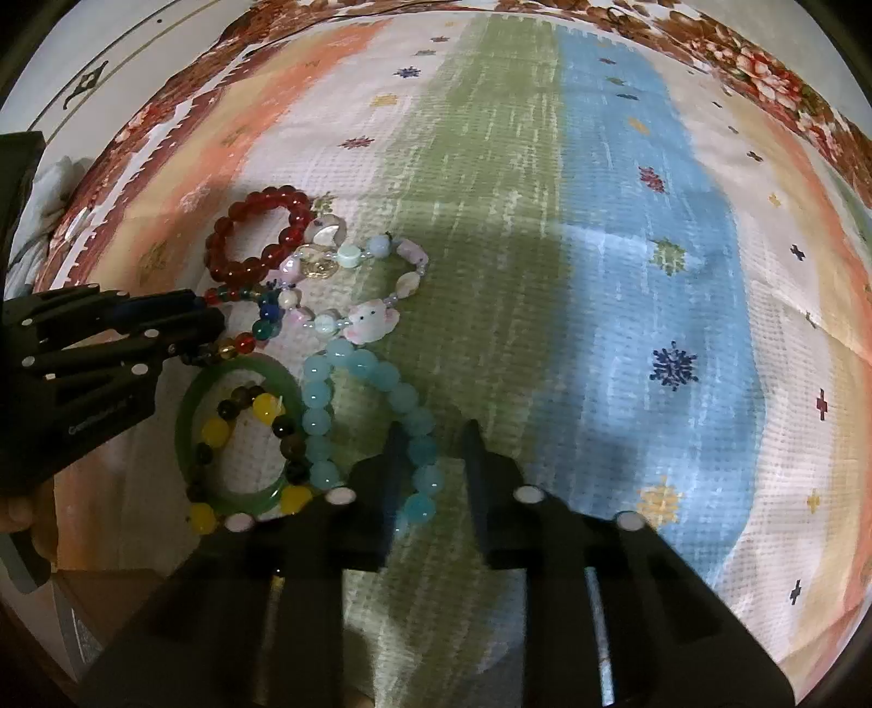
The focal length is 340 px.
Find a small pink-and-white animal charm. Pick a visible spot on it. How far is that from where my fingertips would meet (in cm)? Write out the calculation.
Where the fingertips would meet: pixel (439, 444), depth ≈ 12.9 cm
Small pink-and-white animal charm: pixel (370, 322), depth ≈ 13.8 cm
Forward = object depth - fingertip depth = 13.8 - 12.9 = 0.9 cm
Right of the fingertips ≈ -2.9 cm
Down from the fingertips ≈ -4.9 cm
Total distance = √(forward² + right² + down²) = √(0.9² + (-2.9)² + (-4.9)²) = 5.8 cm
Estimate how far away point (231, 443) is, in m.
0.127
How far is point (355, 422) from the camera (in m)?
0.127
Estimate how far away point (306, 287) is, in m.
0.150
